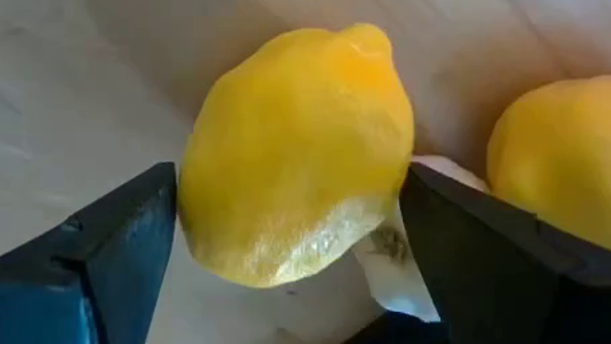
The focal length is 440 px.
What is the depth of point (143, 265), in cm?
7.8
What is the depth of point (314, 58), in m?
0.092
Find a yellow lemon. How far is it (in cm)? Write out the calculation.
Location: (301, 143)
Opposite edges: (178, 193), (411, 117)
Span in the image = sqrt((411 - 178)**2 + (193 - 117)**2) = 245 px
Real span ~ 5.4 cm
Depth = focal length * real span / span in the image = 440 * 5.4 / 245 = 9.7 cm
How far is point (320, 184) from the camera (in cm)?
9.0
